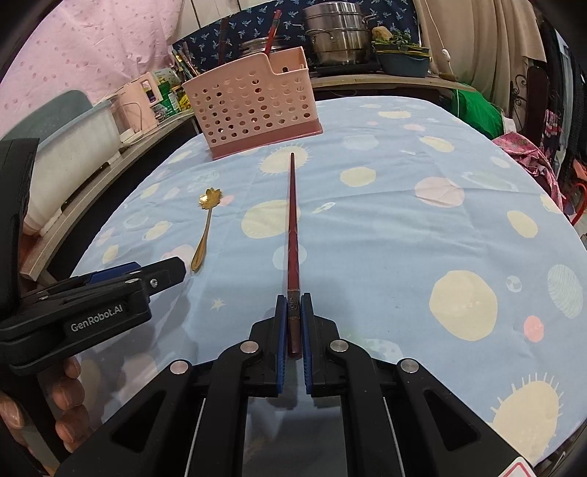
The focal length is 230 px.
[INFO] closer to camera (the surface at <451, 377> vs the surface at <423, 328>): the surface at <451, 377>
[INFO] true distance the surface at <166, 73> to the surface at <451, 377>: 160.7cm
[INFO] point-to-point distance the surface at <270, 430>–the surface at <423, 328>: 9.3cm
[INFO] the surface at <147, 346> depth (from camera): 12.8cm
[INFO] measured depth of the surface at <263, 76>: 24.3cm
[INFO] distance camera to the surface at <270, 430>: 8.2cm
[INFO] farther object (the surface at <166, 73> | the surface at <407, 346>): the surface at <166, 73>
